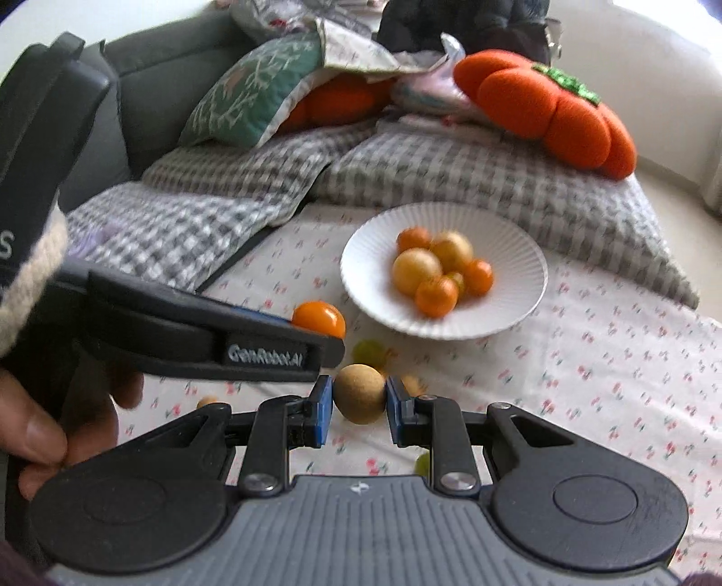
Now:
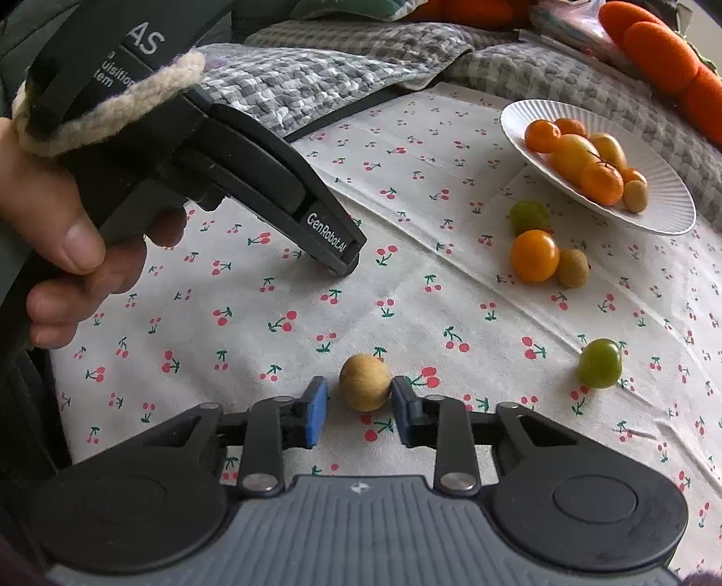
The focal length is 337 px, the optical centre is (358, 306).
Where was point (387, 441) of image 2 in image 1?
hidden
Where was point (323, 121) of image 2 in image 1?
[205, 284]
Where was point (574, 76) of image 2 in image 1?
[425, 164]
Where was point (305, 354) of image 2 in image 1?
hidden
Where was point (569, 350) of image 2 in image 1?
[409, 461]
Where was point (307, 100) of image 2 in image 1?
[189, 268]
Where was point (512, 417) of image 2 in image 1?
on the gripper
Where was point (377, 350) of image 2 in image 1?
hidden
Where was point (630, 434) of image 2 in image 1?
hidden
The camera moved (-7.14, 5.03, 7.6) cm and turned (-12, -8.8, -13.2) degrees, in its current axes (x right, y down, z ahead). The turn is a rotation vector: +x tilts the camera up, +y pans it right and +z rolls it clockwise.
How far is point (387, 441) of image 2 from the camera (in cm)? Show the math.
In image 1: hidden, so can't triangulate
Depth ~ 15.1 cm
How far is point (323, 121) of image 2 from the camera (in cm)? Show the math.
In image 1: (205, 284)
Lens distortion: too large to triangulate
Depth ~ 31.8 cm
